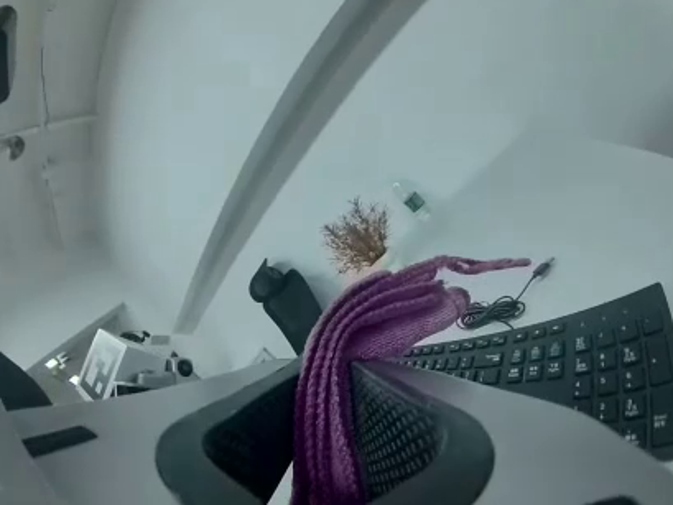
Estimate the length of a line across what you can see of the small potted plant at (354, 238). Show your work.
Real span ≈ 19.4 cm
Opposite edges: (329, 250), (389, 223)
Span in pixels = √((389 - 329)² + (250 - 223)²) = 66 px
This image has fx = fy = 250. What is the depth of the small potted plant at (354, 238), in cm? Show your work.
Depth = focal length × real span / span in pixels = 250 × 19.4 / 66 = 73.5 cm
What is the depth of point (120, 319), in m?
2.354
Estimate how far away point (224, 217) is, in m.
1.329
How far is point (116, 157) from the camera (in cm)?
150.8
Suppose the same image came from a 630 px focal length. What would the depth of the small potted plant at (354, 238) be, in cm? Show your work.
Depth = focal length × real span / span in pixels = 630 × 19.4 / 66 = 185.2 cm
